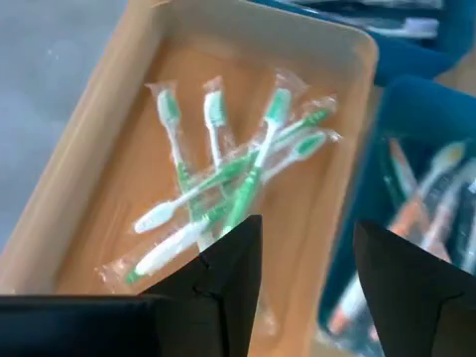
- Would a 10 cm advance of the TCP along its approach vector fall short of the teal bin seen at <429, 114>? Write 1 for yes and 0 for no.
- 1
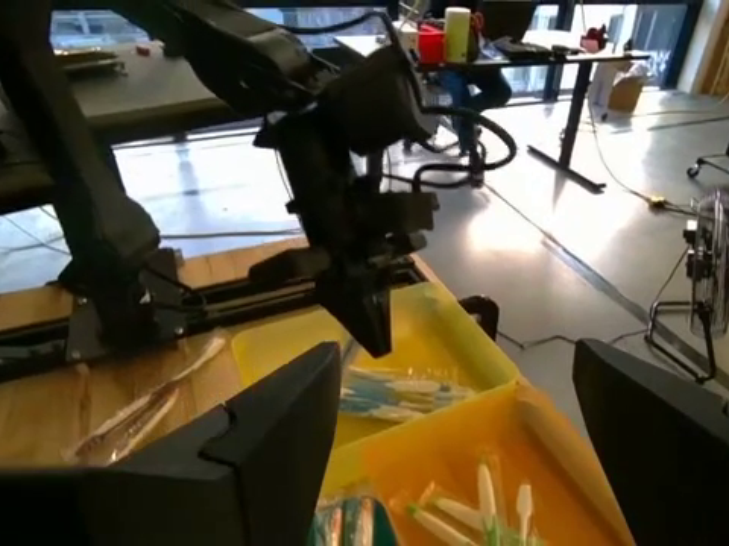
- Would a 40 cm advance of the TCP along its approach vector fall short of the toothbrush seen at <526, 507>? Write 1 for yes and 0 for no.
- 0
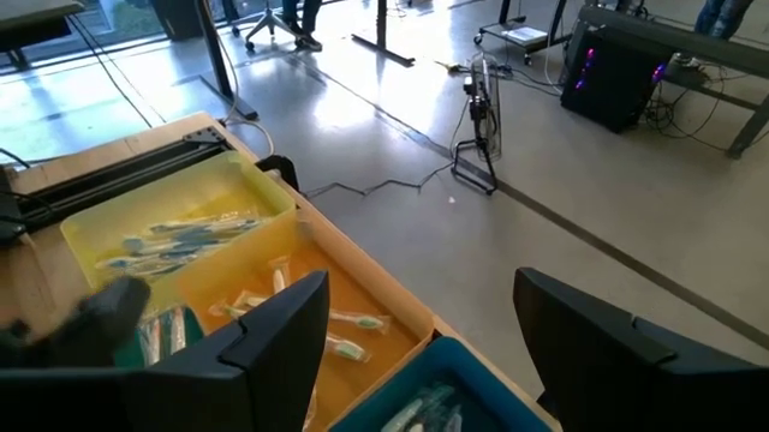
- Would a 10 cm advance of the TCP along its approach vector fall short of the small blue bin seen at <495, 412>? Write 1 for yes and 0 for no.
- 1
